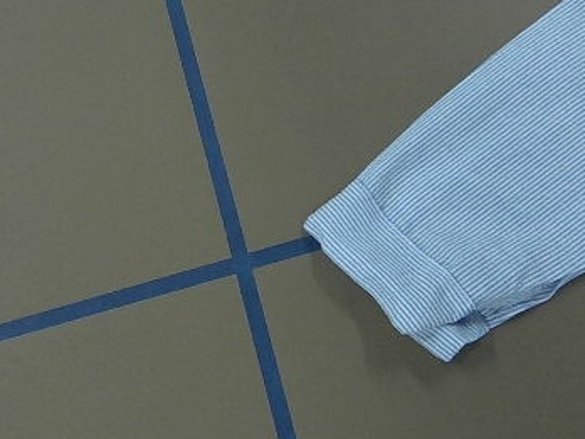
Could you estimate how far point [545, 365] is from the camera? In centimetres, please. about 43.9 cm
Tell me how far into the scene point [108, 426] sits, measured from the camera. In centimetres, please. about 45.3 cm
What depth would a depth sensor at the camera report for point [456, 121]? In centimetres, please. about 46.3 cm
